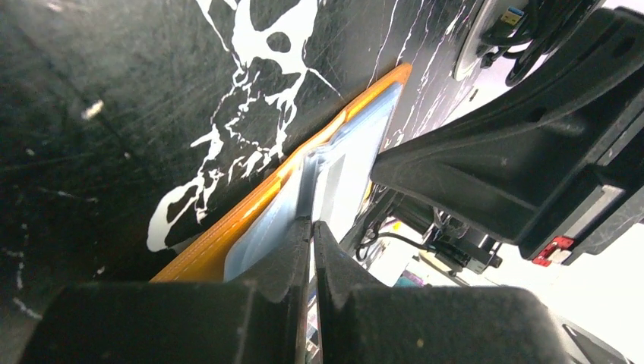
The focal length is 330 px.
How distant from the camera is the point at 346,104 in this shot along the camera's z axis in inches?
5.19

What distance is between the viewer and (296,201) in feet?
0.42

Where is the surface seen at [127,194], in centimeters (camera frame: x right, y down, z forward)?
(-3.7, 0.2, 6.5)

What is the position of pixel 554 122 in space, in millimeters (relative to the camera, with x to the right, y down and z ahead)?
(96, -25, 130)

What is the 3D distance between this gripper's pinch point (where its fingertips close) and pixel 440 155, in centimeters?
7.3

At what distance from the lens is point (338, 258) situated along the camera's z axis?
0.09m

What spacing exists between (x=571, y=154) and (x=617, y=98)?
2.5 cm

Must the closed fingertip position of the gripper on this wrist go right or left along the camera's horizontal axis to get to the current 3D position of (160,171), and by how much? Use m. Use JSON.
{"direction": "left", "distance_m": 0.030}

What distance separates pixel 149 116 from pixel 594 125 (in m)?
0.15

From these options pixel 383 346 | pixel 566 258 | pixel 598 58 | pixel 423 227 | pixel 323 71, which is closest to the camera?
pixel 383 346

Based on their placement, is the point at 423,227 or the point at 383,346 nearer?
the point at 383,346

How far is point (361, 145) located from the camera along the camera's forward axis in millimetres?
152

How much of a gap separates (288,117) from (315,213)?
5.4cm

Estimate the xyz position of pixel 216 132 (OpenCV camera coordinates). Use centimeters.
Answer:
(-2.3, -1.2, 7.6)

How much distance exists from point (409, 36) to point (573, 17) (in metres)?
0.17

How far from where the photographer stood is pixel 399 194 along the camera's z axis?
1.438 ft

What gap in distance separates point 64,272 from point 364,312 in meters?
0.06

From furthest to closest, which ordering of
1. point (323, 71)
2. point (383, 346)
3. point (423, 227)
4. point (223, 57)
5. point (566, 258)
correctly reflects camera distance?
point (423, 227), point (566, 258), point (323, 71), point (223, 57), point (383, 346)

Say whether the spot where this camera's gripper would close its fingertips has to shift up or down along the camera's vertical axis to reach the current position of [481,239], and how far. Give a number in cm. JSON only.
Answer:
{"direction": "down", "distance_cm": 4.7}

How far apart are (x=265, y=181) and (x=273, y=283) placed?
4.2 cm

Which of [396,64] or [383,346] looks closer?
[383,346]

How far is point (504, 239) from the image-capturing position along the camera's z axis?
0.16 meters

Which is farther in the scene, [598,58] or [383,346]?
[598,58]

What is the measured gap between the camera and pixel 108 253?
0.228 feet

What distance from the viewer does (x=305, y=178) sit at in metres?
0.13

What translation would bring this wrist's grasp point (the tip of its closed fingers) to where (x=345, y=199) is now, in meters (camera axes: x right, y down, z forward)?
(0.018, -0.010, 0.023)

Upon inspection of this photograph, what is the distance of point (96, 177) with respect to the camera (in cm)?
5.6
